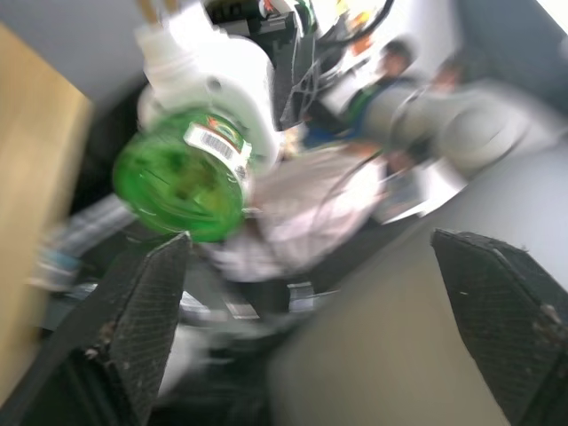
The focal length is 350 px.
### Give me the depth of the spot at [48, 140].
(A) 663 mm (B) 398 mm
B

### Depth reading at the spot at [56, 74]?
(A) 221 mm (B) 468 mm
B

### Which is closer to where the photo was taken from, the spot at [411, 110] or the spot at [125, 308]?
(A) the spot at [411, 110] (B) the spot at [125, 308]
B

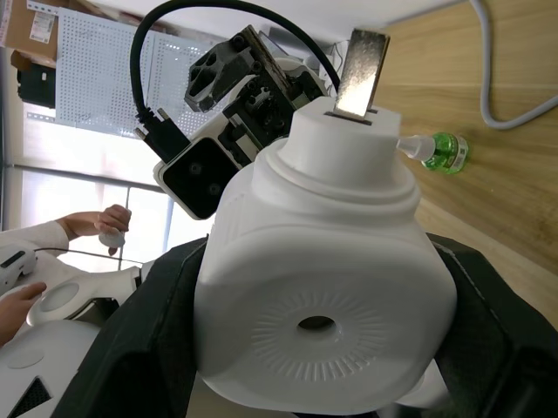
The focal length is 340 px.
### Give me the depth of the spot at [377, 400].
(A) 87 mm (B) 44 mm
A

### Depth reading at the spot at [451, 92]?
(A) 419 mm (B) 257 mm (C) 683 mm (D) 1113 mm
A

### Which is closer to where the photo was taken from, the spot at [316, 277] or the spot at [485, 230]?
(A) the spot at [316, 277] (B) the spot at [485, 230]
A

